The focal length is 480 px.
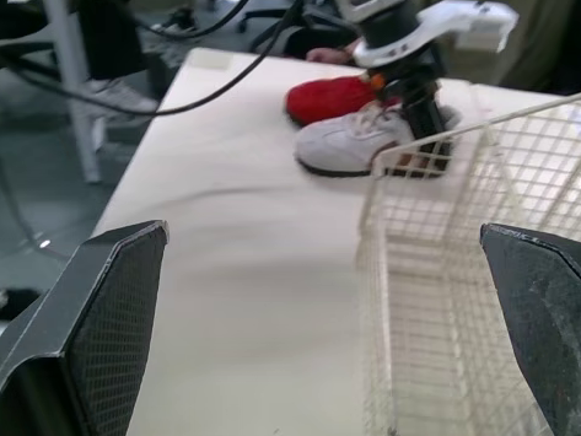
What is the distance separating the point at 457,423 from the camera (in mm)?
281

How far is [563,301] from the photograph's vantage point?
73 millimetres

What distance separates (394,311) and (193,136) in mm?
275

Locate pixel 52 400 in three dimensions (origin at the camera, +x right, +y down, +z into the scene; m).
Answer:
(-0.030, 0.023, 0.060)

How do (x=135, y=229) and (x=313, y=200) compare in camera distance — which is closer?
(x=135, y=229)

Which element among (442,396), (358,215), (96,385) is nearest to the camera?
(96,385)

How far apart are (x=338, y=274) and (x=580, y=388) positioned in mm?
300

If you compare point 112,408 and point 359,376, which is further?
point 359,376

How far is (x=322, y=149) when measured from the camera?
1.475 ft

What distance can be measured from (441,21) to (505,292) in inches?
12.63

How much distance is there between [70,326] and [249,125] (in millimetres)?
467

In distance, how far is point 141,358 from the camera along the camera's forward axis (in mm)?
83

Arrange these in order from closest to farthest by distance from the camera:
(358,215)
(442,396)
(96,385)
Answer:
(96,385) → (442,396) → (358,215)

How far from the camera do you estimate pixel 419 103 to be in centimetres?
38.5

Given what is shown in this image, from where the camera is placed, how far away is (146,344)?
0.09 metres

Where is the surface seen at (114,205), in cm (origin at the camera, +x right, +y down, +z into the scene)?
(-15.1, -1.0, 41.4)

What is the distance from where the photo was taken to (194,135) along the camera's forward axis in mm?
496

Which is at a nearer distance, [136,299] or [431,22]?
[136,299]

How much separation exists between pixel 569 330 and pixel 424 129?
345 mm

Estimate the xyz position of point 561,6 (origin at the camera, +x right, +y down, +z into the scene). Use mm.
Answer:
(462, -359, 804)

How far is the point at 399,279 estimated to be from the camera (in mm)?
367

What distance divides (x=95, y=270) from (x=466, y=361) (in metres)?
0.29

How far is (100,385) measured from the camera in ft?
0.22
